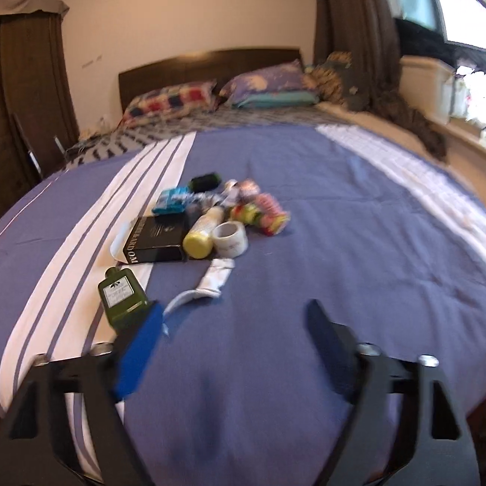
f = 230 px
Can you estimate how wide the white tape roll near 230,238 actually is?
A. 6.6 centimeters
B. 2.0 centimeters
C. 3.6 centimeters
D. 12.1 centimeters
C
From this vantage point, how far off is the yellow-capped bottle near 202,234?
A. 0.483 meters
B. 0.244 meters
B
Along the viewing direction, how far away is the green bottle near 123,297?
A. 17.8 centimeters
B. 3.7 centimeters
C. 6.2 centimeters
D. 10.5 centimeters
A
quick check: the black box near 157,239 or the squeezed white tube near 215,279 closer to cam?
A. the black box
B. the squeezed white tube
B
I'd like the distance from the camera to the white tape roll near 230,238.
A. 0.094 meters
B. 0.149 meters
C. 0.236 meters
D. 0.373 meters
C
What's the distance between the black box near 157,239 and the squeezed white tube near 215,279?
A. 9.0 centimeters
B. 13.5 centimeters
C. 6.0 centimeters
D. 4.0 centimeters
A
